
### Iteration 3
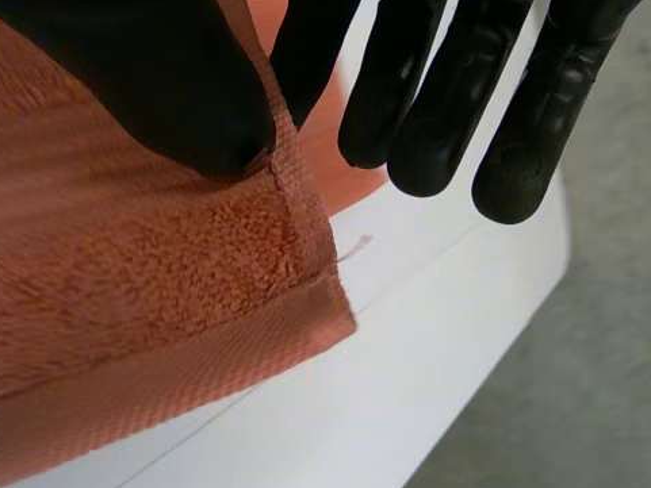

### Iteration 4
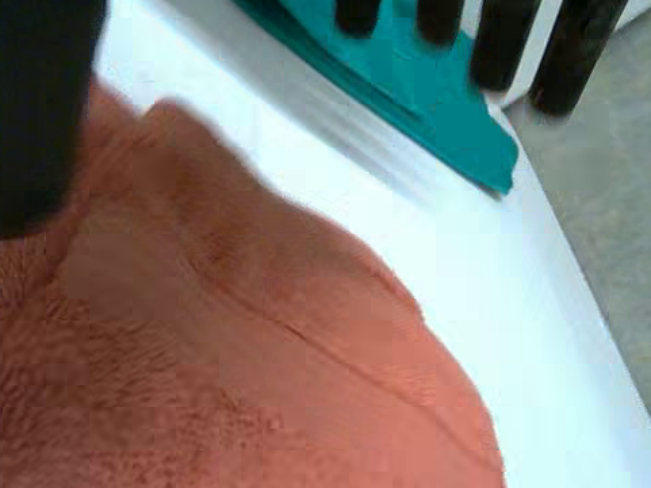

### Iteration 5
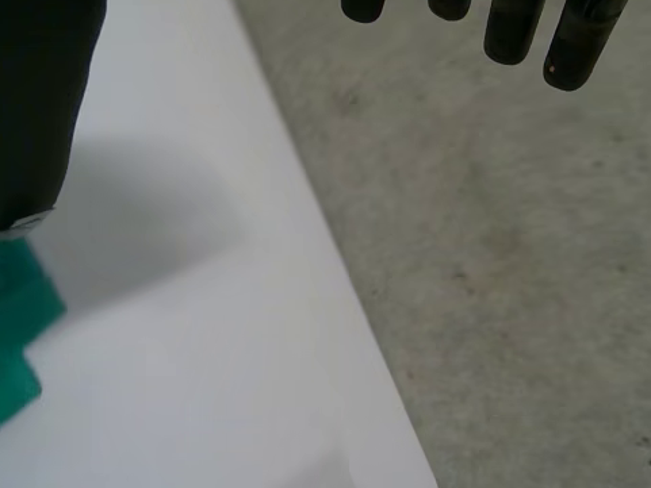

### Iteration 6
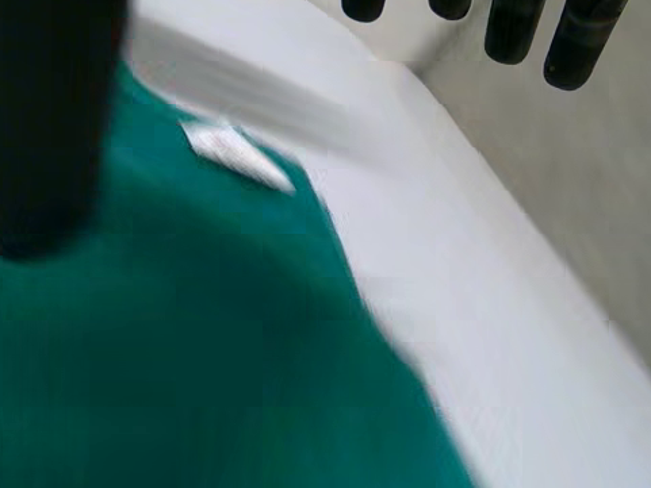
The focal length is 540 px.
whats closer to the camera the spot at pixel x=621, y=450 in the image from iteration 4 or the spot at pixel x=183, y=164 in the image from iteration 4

the spot at pixel x=183, y=164 in the image from iteration 4

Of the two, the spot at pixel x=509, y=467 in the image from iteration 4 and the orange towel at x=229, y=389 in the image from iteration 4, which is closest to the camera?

the orange towel at x=229, y=389 in the image from iteration 4

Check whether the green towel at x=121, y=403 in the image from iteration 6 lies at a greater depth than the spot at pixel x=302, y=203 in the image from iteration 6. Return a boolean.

false

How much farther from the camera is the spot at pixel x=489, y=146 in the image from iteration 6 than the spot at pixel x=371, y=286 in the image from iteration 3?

420 millimetres

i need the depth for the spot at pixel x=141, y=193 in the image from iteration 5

294 millimetres

